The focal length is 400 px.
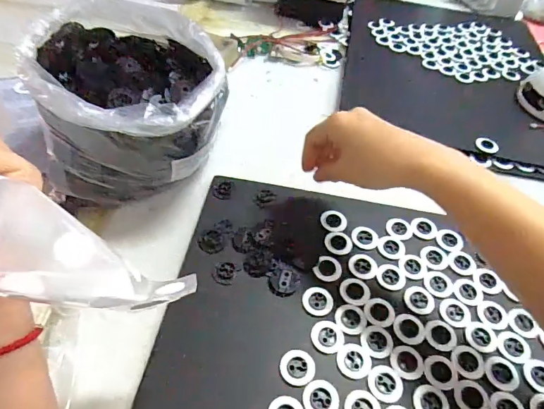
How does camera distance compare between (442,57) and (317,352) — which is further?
(442,57)

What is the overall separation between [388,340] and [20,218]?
29.8cm

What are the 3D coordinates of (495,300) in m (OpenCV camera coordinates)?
(0.217, 0.093, 0.389)

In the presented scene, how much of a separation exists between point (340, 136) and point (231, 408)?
0.246 m

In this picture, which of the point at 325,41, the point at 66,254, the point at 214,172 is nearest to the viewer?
the point at 66,254

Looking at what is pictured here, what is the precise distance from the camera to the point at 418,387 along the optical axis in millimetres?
332

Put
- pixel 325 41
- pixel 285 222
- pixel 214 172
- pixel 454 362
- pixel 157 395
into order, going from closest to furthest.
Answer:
pixel 157 395, pixel 454 362, pixel 285 222, pixel 214 172, pixel 325 41

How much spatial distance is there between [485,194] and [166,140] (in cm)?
26.2

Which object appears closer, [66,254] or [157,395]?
[66,254]

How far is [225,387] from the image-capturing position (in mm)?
327

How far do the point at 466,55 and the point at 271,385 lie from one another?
62.7cm

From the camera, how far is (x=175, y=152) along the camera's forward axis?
37.0 centimetres

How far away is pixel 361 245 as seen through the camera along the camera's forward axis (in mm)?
420

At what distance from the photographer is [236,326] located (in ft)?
1.167

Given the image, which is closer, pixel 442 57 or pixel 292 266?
pixel 292 266

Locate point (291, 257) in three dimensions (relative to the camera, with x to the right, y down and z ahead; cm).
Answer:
(1.9, 5.3, 40.1)

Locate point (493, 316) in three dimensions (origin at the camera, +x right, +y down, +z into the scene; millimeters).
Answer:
(209, 106, 378)

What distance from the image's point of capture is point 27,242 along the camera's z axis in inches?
7.97

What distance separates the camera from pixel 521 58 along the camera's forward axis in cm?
68.8

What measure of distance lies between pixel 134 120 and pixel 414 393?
0.327 meters

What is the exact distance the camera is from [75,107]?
13.43 inches

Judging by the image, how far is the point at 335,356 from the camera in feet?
1.126

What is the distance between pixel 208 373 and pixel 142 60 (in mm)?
319
